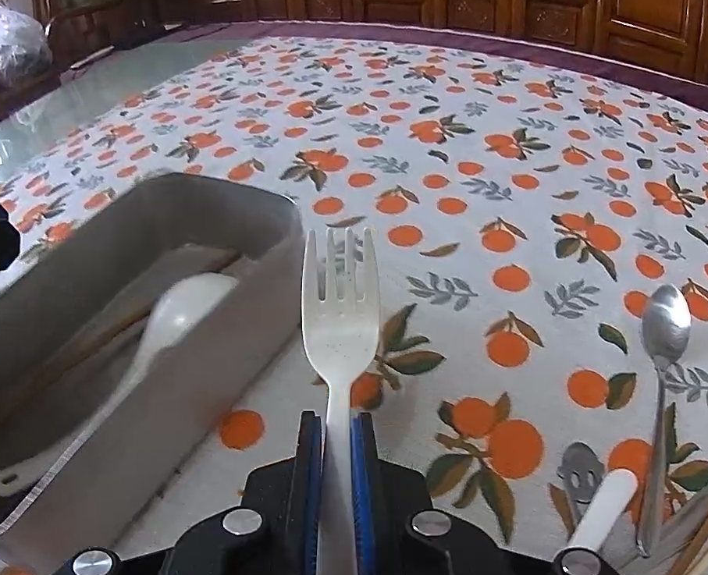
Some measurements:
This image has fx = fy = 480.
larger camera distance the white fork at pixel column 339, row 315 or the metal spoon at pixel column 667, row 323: The metal spoon
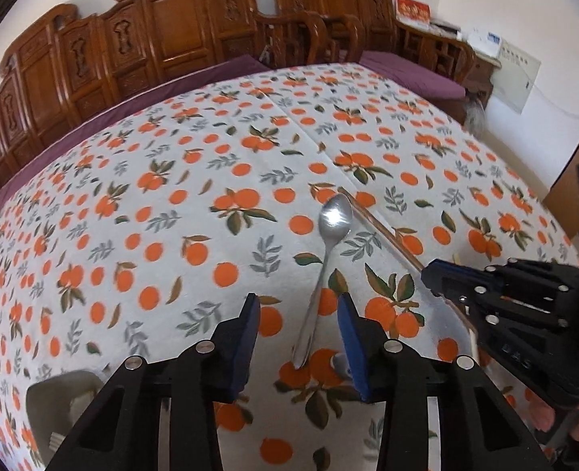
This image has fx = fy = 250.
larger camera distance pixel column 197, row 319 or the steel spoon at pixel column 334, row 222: The steel spoon at pixel column 334, row 222
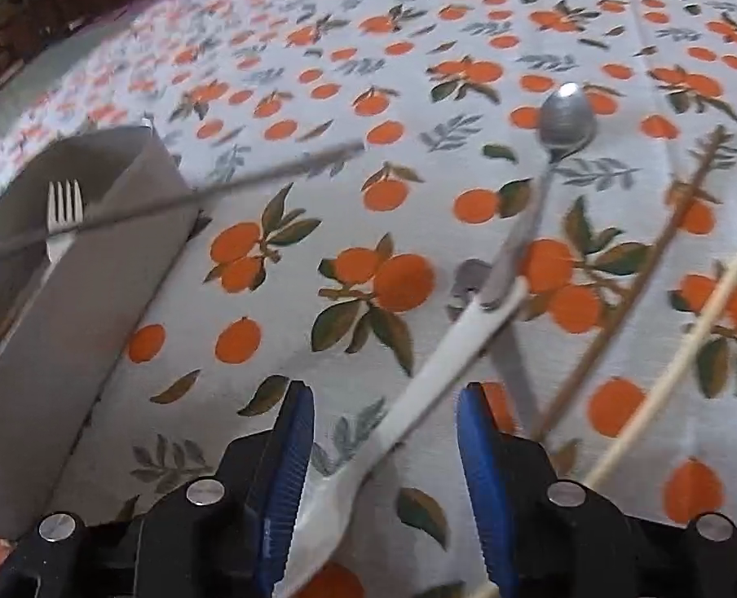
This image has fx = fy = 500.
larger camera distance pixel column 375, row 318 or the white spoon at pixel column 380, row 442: Pixel column 375, row 318
